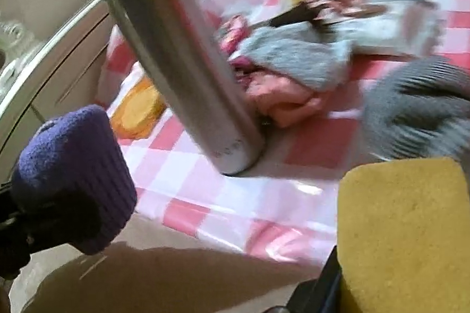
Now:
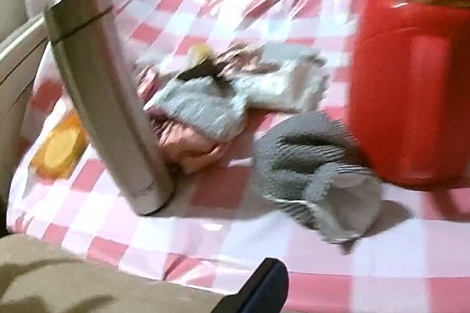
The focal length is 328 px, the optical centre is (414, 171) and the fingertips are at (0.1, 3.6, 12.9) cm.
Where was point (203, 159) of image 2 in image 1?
[299, 112]
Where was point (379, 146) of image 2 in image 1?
out of view
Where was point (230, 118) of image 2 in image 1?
[332, 64]
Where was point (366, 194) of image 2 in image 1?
out of view
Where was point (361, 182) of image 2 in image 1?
out of view
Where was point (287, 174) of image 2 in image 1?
[403, 129]
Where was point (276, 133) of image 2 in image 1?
[390, 81]
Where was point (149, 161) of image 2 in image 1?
[234, 115]
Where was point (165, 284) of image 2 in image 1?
[249, 256]
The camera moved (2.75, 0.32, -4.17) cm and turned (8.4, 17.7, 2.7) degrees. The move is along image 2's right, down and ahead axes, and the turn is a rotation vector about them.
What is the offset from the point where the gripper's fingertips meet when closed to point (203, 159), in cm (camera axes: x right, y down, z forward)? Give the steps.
In image 1: (299, 112)
Lens distortion: too large to triangulate
Depth ≈ 27.3 cm
Right of the camera ≈ -20.8 cm
Down from the camera ≈ -1.1 cm
Offset = (right, down, depth) - fingertips = (-20.8, -1.1, 27.3) - (0.1, 3.6, 12.9) = (-20.9, -4.7, 14.4) cm
Between the fingers? no
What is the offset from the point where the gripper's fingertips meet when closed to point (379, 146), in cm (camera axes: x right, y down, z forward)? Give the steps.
In image 1: out of view, so can't triangulate
Depth ≈ 27.3 cm
Right of the camera = (x - centre x) * depth / focal length = (379 - 414) * 27.3 / 328 = -2.9 cm
Down from the camera = (y - centre y) * depth / focal length = (146 - 171) * 27.3 / 328 = -2.1 cm
Offset = (right, down, depth) - fingertips = (-2.9, -2.1, 27.3) - (0.1, 3.6, 12.9) = (-3.0, -5.7, 14.4) cm
Between the fingers? no
